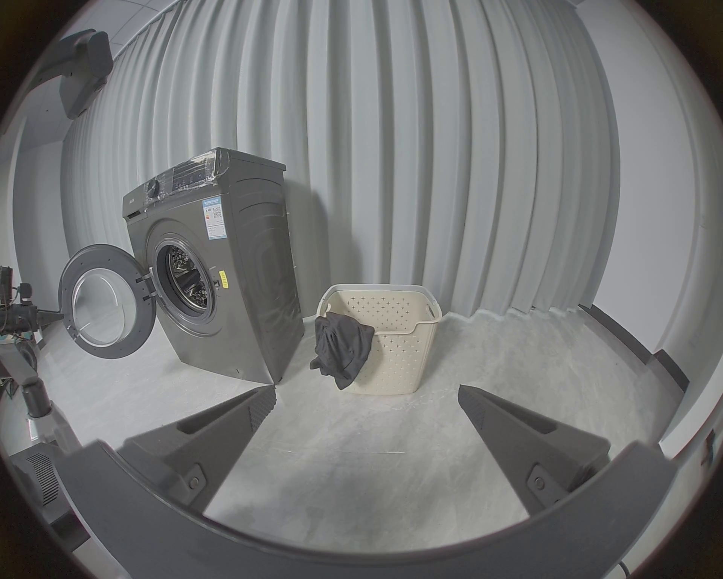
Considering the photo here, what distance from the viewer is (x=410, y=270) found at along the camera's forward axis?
1008mm

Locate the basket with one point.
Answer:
(391, 331)

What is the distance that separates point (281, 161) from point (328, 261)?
54.8 centimetres

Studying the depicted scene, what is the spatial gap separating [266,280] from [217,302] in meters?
0.186

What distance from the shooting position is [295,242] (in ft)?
3.192

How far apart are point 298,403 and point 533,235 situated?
146.2 centimetres

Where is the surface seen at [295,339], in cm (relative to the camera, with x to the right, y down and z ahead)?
(-33.0, 24.9, 91.5)

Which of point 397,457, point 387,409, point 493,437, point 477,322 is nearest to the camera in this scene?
point 493,437

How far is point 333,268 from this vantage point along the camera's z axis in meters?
1.006

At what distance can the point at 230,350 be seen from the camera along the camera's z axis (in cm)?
63.8

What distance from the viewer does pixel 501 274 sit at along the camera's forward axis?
3.367 feet

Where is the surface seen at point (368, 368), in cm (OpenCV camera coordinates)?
(1.9, 26.4, 62.4)

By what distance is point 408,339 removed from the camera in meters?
0.563

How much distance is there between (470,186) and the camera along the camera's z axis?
0.859m

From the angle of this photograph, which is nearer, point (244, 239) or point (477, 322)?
point (244, 239)

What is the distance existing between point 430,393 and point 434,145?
3.666 ft

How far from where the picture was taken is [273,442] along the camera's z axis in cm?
50.4

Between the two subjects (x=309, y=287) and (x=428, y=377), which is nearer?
(x=428, y=377)
